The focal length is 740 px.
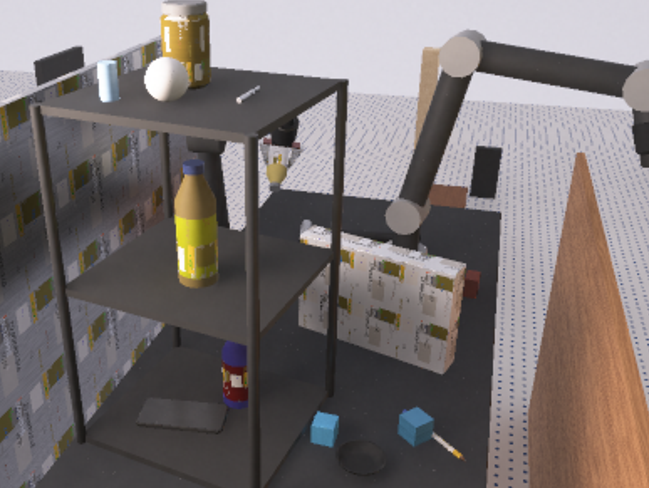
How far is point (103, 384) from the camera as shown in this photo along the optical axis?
1.717 metres

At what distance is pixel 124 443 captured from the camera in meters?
1.157

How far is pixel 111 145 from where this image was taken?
1.612 m

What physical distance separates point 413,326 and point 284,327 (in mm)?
277

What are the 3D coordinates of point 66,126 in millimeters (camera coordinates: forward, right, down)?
(1420, -511, -233)

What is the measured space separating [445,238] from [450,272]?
24.64 inches

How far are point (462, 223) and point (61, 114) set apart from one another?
130.5 cm

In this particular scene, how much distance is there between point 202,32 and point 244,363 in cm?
53.4

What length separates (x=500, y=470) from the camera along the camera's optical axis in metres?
2.124

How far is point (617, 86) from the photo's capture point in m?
1.500

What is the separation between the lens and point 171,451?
3.759 ft

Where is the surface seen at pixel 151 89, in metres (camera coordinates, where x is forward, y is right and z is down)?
(0.929, -0.221, -0.198)

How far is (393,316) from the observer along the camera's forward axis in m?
1.397

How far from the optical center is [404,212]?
170.6cm

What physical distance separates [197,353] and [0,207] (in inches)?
17.71

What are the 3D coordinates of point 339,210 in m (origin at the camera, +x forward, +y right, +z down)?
(1.159, 0.022, -0.052)

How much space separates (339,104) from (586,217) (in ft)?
2.669

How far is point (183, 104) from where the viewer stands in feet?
3.094
